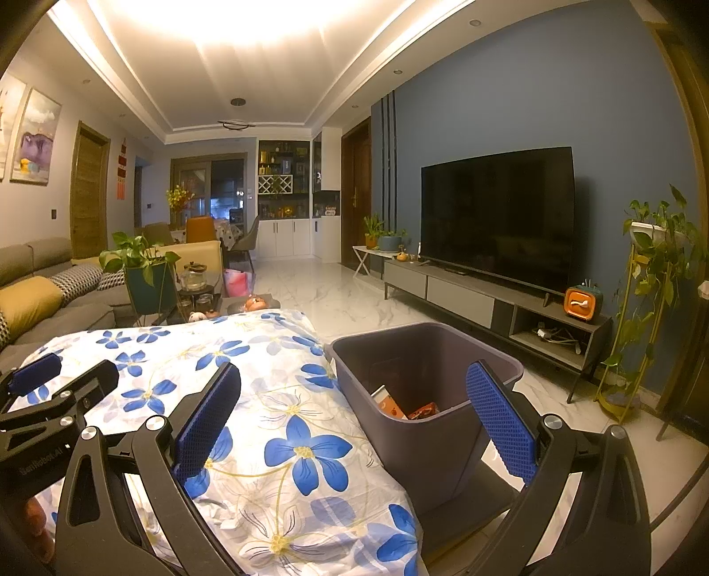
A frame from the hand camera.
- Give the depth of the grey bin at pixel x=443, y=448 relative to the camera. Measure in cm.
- 27.5cm.
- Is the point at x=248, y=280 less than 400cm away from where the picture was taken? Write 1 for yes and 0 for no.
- 1
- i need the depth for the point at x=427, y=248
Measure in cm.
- 235.6cm.
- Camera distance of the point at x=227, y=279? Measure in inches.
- 87.6in.
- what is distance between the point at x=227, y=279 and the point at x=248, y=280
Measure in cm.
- 20.8cm.
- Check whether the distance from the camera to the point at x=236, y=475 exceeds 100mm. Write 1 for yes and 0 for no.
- 1
